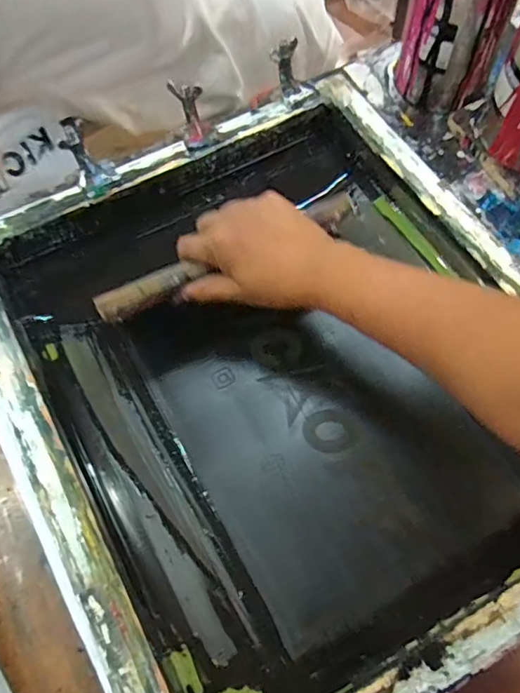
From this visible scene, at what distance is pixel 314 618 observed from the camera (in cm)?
36.7

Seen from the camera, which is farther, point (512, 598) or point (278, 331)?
point (278, 331)

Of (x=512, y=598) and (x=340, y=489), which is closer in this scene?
(x=512, y=598)

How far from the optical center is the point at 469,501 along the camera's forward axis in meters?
0.392

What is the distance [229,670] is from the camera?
0.351m

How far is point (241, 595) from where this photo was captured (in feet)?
1.244

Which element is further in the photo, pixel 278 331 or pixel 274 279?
pixel 278 331

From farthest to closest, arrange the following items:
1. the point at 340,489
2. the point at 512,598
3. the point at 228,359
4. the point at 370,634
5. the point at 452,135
the point at 452,135
the point at 228,359
the point at 340,489
the point at 370,634
the point at 512,598

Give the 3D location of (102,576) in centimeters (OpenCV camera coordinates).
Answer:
(-11.5, 16.9, 36.2)

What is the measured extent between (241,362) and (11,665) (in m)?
0.321

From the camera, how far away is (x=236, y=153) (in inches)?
23.21

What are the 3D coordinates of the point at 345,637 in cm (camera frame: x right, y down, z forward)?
(6.5, 22.2, 35.6)

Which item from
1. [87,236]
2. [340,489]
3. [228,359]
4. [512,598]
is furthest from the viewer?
[87,236]

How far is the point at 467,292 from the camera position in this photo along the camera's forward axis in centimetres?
33.6

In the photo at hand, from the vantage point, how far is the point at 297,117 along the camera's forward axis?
597 mm

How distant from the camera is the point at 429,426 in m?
0.421

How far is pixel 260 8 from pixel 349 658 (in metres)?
0.738

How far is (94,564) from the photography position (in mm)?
367

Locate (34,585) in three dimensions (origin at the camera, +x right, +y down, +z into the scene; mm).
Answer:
(-196, 209, 436)

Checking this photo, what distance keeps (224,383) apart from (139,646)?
23.1 cm

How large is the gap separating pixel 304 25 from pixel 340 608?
0.724 m

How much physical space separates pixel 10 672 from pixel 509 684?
497 millimetres

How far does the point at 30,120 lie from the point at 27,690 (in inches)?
41.93
